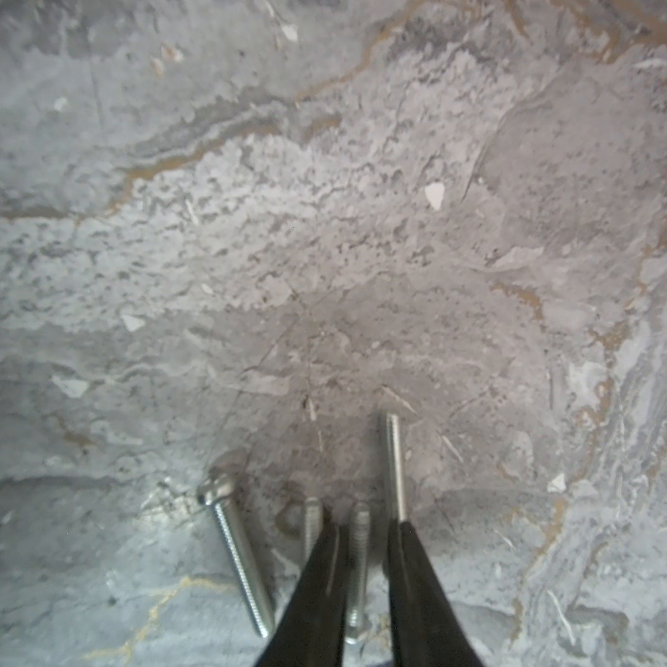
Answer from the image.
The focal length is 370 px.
my fingertips and the long screw seen at (217,489): how far apart? (in centimeters) A rough figure will do. Format: JSON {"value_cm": 4}
